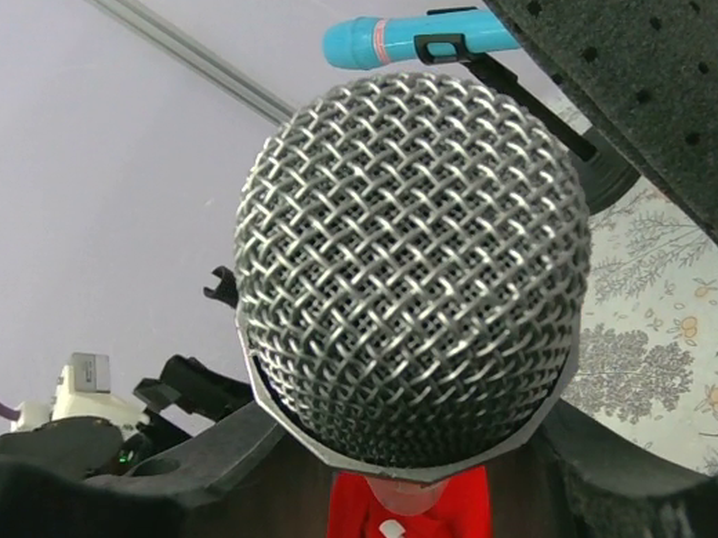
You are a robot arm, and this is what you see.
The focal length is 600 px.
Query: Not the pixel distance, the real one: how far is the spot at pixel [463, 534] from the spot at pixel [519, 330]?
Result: That's roughly 409mm.
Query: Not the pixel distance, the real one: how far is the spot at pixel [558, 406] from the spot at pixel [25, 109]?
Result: That's roughly 879mm.
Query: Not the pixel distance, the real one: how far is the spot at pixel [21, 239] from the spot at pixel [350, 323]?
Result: That's roughly 809mm.
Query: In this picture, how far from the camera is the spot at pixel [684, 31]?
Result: The depth is 176mm.
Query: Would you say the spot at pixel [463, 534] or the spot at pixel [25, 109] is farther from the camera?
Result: The spot at pixel [25, 109] is further.
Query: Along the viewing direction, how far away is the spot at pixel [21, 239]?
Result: The camera is 768mm from the spot at pixel [21, 239].
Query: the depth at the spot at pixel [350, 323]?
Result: About 72mm.
